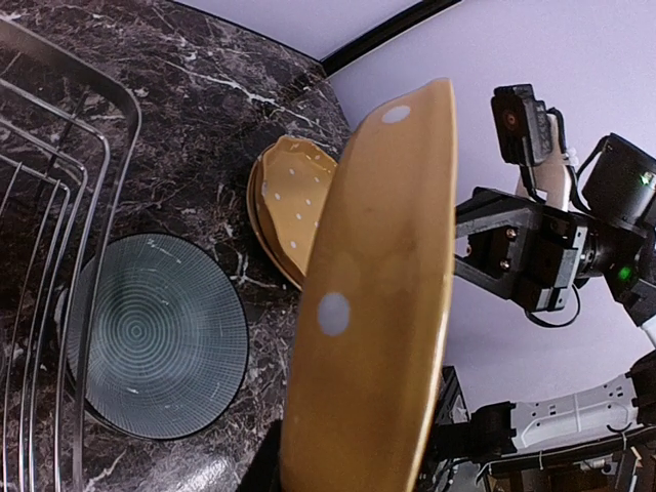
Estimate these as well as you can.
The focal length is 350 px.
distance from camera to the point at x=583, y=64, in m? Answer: 0.466 m
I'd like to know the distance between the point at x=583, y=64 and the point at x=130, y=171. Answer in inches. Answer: 29.1 in
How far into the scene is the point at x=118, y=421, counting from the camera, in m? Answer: 0.135 m
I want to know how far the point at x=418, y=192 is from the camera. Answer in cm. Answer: 6.2 cm
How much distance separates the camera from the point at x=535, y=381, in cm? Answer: 61.6 cm
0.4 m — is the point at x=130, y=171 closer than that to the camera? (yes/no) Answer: yes
